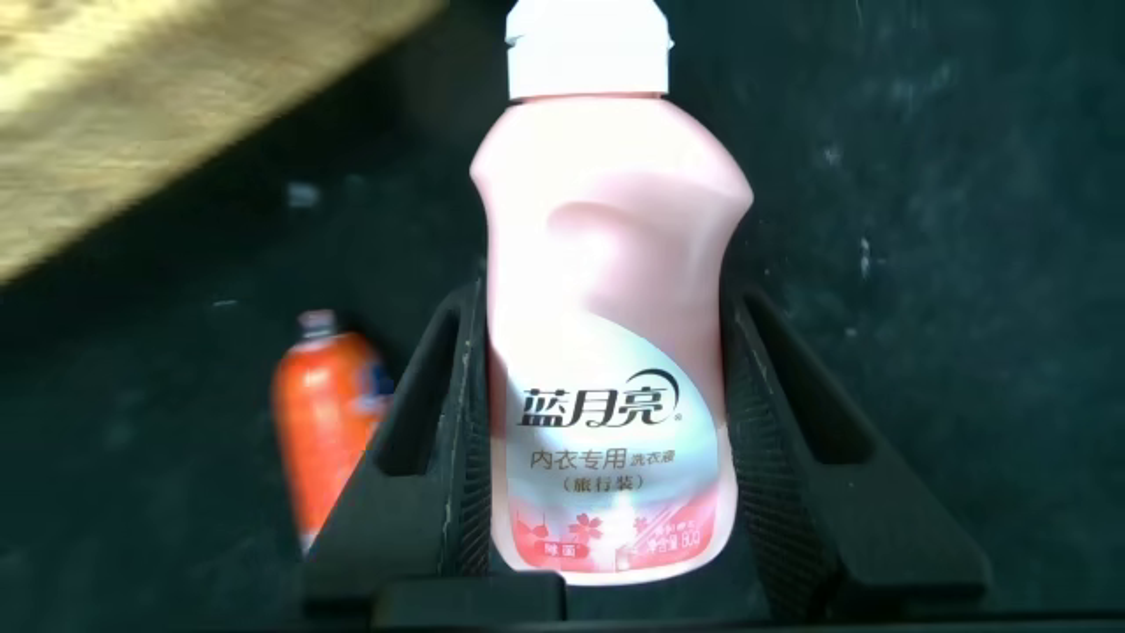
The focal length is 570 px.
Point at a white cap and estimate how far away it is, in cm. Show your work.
Position in the image: (591, 44)
Opposite edges: (508, 49), (668, 49)
Size in pixels = 668 − 508 = 160 px
Actual size ≈ 2.8 cm
Distance = focal length × actual size / size in pixels = 570 × 2.8 / 160 = 10.0 cm
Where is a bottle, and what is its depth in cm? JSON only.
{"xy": [616, 187], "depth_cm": 9.1}
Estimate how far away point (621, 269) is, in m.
0.095
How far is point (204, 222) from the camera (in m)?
0.159
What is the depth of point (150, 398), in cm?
16.3
